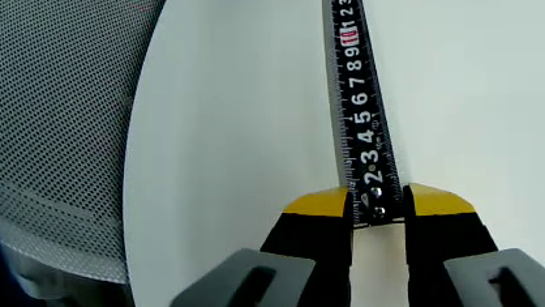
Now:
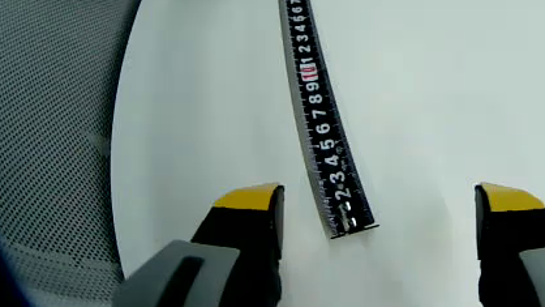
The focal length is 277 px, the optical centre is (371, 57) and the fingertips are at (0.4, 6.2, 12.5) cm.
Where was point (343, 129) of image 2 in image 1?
[382, 102]
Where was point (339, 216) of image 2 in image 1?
[365, 203]
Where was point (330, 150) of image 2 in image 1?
[365, 125]
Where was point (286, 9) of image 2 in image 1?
out of view
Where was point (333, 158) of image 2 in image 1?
[367, 134]
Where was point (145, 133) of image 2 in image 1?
[171, 99]
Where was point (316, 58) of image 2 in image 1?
[358, 20]
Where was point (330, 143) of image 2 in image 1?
[366, 115]
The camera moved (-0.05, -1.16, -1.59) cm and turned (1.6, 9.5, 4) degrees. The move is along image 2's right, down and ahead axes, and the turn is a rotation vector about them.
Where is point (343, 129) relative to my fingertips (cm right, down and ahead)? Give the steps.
Match in image 1: (382, 102)
Lens distortion: too large to triangulate
Depth by eye ≈ 15.7 cm
Right of the camera = (x − centre x) × depth / focal length = (343 − 371) × 15.7 / 277 = -1.6 cm
Down from the camera = (y − centre y) × depth / focal length = (129 − 57) × 15.7 / 277 = 4.1 cm
From the fingertips = (right, down, depth) − fingertips = (-1.6, 4.1, 15.7) − (0.4, 6.2, 12.5) = (-2.0, -2.1, 3.2) cm
Is that point where the fingertips would close? no
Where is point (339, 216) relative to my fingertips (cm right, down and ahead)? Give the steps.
Match in image 1: (365, 203)
Lens distortion: too large to triangulate
Depth by eye ≈ 12.8 cm
Right of the camera ≈ -1.7 cm
Down from the camera ≈ 8.3 cm
From the fingertips = (right, down, depth) − fingertips = (-1.7, 8.3, 12.8) − (0.4, 6.2, 12.5) = (-2.1, 2.1, 0.3) cm
Is that point where the fingertips would close? no
